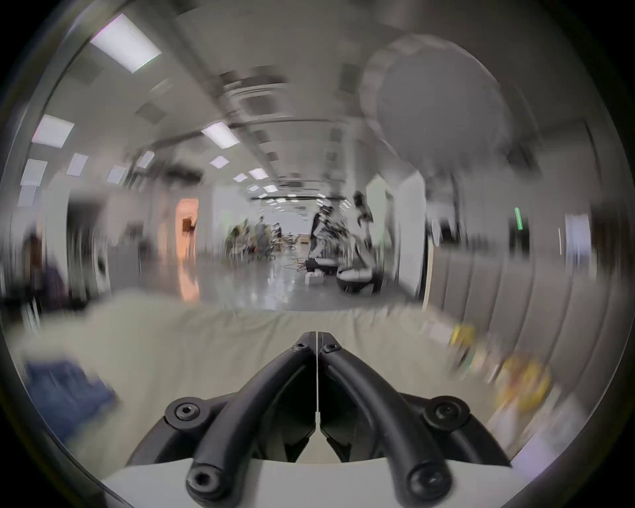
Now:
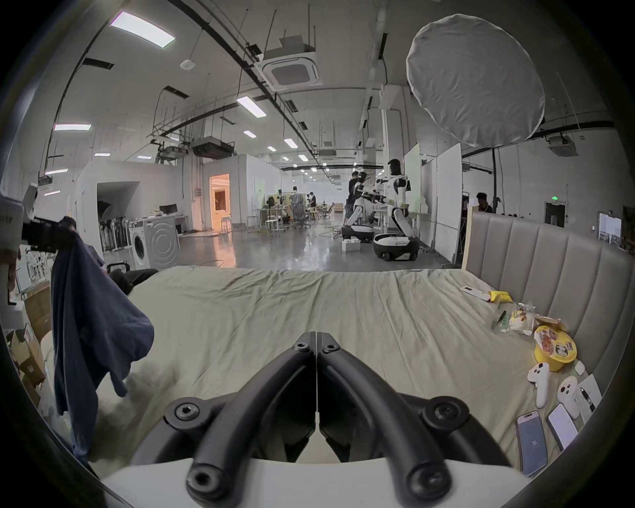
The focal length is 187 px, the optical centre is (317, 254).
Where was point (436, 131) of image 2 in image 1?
[398, 164]
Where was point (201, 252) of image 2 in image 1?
[165, 278]
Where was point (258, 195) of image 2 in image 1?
[224, 224]
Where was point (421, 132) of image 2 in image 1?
[383, 164]
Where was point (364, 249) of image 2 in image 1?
[327, 282]
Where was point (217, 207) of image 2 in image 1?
[183, 234]
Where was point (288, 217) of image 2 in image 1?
[253, 247]
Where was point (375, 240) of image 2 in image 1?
[338, 274]
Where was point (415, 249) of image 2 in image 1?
[379, 282]
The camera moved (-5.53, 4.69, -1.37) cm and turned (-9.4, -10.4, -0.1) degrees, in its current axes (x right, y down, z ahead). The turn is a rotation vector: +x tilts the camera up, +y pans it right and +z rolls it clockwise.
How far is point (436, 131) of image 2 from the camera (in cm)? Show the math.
Same point in image 1: (398, 164)
Lens distortion: too large to triangulate
Depth ~ 486.7 cm
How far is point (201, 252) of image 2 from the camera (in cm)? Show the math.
Same point in image 1: (165, 278)
Lens distortion: too large to triangulate
Depth ~ 374.5 cm
